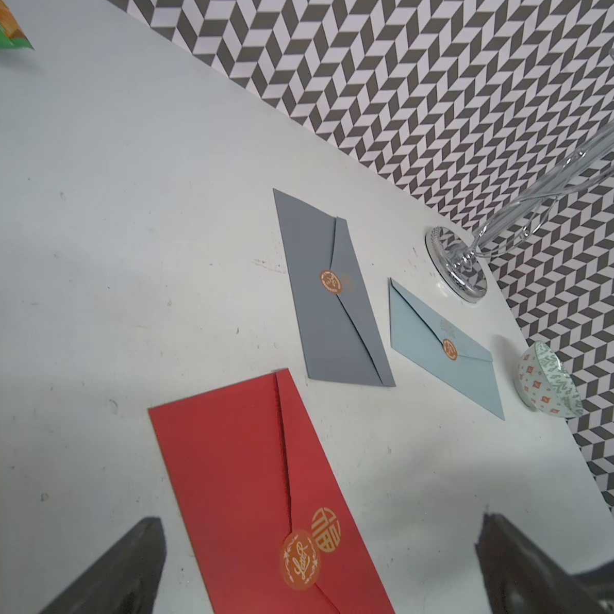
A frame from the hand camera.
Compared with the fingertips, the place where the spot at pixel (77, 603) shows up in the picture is lower.
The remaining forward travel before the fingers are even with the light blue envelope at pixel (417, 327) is 13.5 inches.
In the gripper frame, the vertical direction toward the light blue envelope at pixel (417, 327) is down.
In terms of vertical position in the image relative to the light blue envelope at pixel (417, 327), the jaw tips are further down.
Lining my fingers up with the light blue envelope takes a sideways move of 5.8 inches right.
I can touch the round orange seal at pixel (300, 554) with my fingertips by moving 0.1 inches left, 5.4 inches down and 3.0 inches forward.
